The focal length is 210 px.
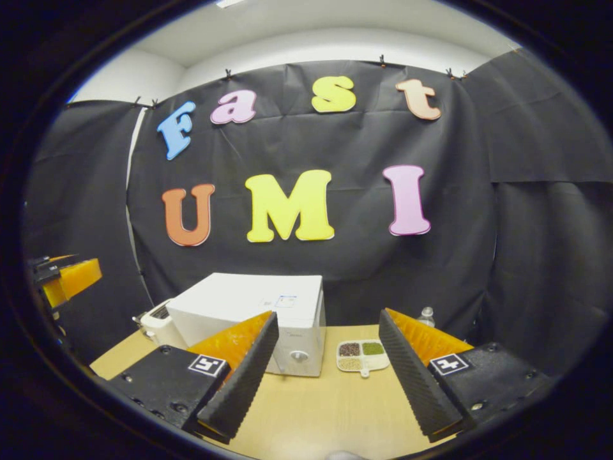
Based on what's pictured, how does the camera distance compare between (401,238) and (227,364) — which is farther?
(401,238)

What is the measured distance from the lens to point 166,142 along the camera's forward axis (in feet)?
2.734

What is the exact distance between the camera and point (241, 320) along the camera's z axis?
1.327 feet

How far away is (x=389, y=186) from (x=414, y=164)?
15.1 centimetres

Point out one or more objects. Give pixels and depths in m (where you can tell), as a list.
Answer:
- wooden table [325,409]
- round knob [298,355]: 0.397 m
- white appliance [157,326]
- white microwave oven [254,309]: 0.452 m

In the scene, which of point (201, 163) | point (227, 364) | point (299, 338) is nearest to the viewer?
point (227, 364)

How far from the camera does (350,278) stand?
0.793m

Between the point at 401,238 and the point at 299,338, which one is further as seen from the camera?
the point at 401,238

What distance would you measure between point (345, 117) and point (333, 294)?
0.852 meters

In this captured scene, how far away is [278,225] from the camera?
2.661 feet

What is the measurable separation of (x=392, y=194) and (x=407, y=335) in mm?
725

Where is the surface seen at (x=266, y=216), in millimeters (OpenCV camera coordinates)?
(-162, -60, 813)

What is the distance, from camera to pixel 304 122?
75.6 centimetres

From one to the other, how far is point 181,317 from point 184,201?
641mm

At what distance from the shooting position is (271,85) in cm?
74.4

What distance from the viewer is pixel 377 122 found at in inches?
27.64

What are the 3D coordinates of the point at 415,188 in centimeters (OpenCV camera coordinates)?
(42.4, -18.8, 70.5)

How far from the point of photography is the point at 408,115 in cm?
66.2
